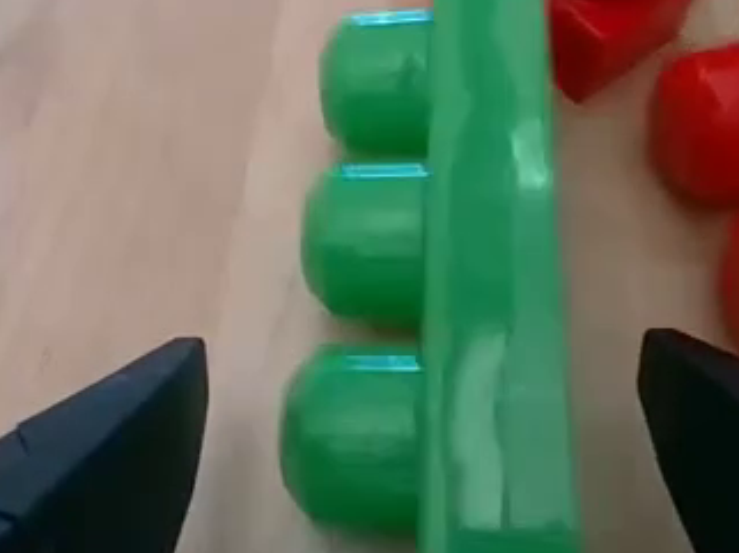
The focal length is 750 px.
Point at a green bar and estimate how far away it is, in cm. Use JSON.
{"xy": [503, 531], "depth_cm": 8.4}
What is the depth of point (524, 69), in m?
0.111
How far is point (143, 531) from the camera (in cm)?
8.1
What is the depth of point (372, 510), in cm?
9.9
